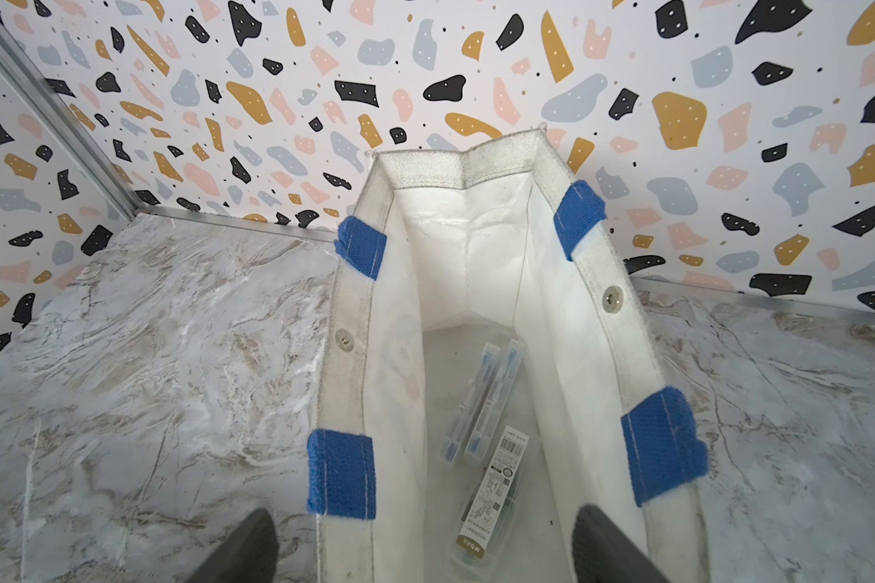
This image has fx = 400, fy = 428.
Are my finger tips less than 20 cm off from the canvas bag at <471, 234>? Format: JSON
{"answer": false}
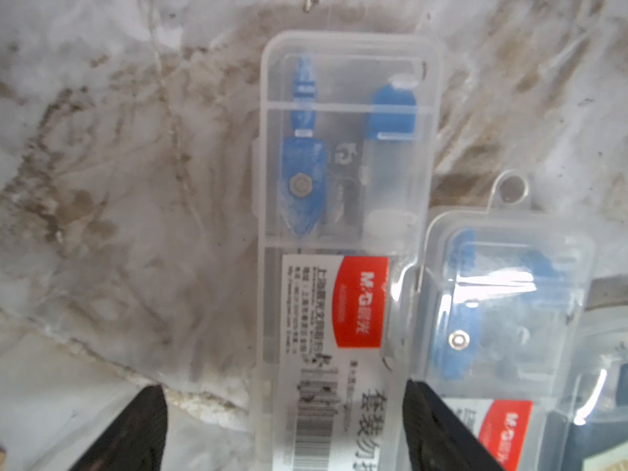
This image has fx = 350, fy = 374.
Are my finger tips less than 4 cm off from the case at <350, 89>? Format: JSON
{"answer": false}
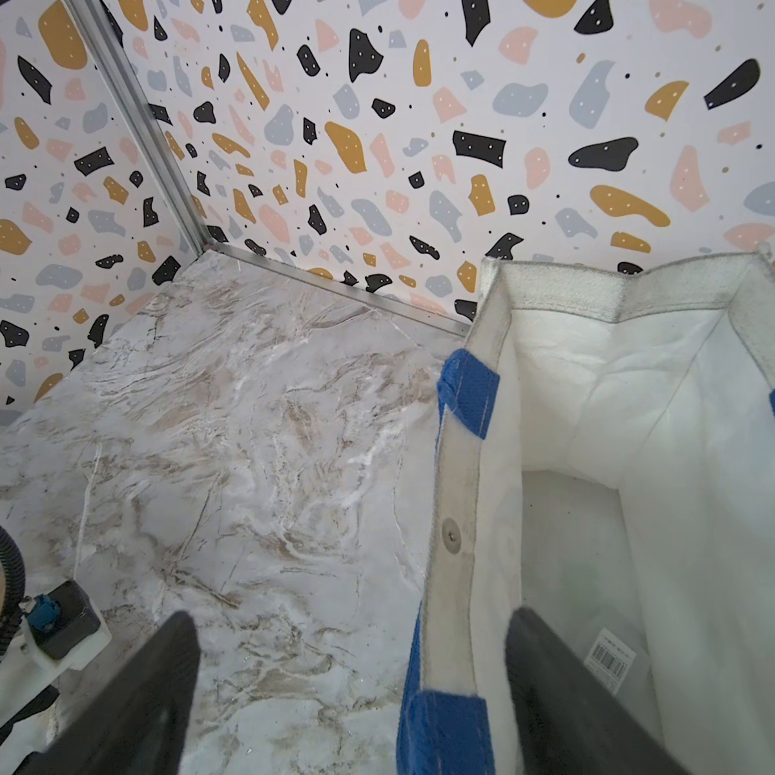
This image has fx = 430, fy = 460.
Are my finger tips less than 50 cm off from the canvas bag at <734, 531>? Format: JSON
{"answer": true}
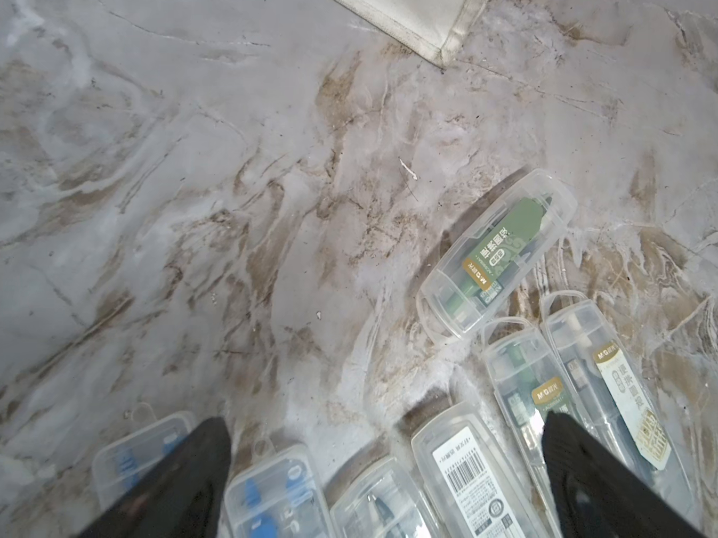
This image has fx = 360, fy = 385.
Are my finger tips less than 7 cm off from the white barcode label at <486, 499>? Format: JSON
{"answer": false}
